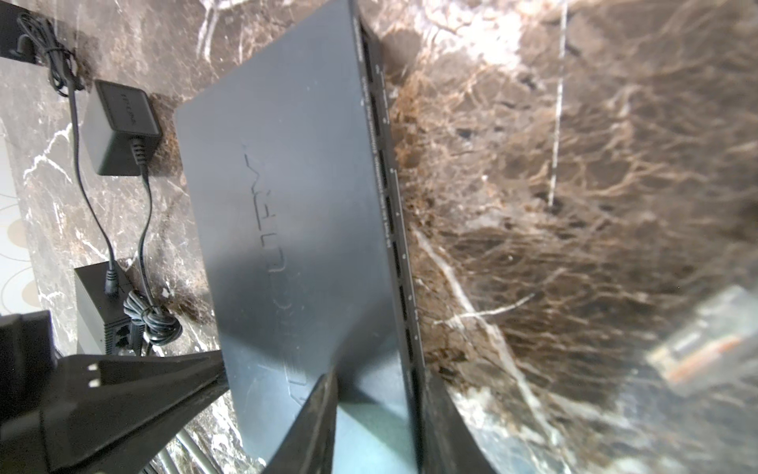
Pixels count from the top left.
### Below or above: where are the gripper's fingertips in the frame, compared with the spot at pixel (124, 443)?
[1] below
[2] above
[2] above

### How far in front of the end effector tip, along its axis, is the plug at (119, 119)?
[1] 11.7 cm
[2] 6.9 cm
[1] 11.7 cm

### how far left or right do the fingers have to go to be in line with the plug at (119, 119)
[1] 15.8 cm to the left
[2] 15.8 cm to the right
[1] 15.8 cm to the left

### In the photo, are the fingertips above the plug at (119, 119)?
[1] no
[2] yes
[1] no

